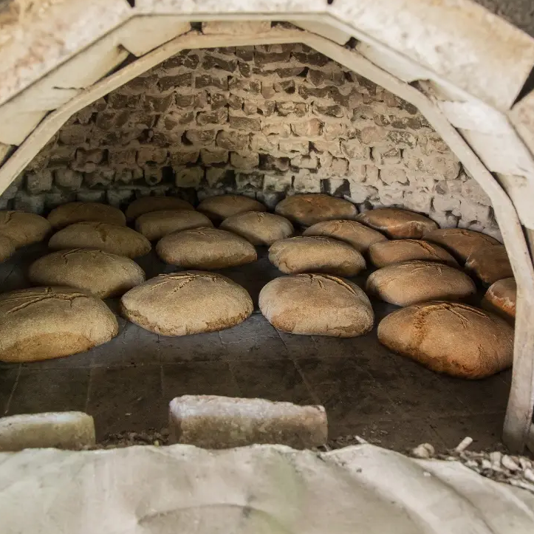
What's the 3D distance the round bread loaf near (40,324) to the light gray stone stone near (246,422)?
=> Approximately 67.8cm.
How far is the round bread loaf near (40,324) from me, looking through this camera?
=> Approximately 166.4cm.
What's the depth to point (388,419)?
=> Approximately 152.2cm.
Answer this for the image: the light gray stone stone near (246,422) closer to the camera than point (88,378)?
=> Yes.
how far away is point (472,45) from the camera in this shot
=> Approximately 102.3cm.
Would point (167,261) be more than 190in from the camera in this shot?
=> No.
